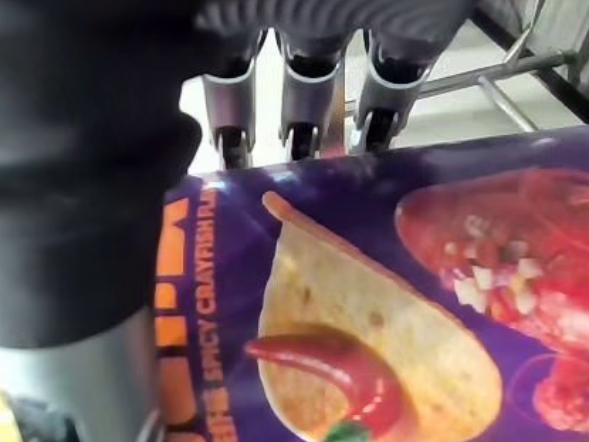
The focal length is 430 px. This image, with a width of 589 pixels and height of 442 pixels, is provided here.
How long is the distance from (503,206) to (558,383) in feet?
0.12

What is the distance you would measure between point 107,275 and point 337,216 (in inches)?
2.10

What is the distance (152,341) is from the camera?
71 millimetres

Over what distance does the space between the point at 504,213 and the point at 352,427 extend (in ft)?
0.17

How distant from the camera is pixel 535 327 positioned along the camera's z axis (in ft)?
0.30

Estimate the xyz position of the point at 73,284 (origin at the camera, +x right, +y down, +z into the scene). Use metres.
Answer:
(-0.030, 0.009, 0.055)

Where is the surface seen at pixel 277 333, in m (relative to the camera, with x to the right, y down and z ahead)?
(-0.004, 0.023, 0.087)

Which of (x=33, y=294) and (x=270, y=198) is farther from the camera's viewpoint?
(x=270, y=198)

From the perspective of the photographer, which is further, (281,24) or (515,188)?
(515,188)

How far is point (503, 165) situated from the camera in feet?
0.34

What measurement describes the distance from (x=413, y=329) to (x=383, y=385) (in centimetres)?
1.3

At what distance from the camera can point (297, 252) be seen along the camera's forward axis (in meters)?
0.09

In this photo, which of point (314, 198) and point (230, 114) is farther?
point (230, 114)

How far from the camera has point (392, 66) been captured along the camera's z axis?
118mm

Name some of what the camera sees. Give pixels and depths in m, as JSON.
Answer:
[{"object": "purple chips can", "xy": [388, 299], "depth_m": 0.092}]

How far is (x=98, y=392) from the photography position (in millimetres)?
64

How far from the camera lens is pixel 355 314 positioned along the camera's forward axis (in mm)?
91

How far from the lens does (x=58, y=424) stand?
0.210ft
